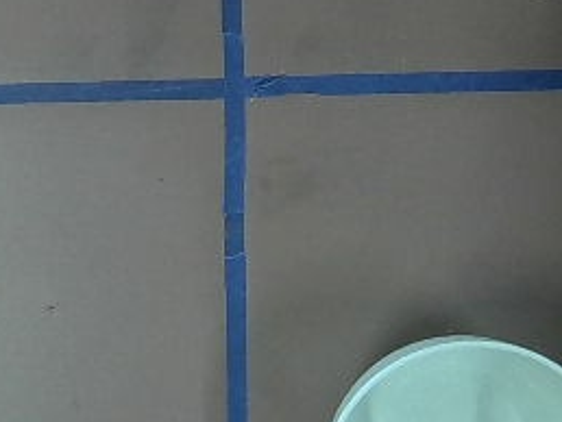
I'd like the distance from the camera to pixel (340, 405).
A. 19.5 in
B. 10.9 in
A
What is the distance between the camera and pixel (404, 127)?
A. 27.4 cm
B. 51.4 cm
B
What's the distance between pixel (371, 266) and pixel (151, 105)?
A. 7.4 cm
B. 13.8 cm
B
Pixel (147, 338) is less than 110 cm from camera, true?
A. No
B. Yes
B
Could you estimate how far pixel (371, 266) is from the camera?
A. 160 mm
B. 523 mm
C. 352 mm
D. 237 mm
B
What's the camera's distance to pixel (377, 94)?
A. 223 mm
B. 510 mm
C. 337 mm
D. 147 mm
B
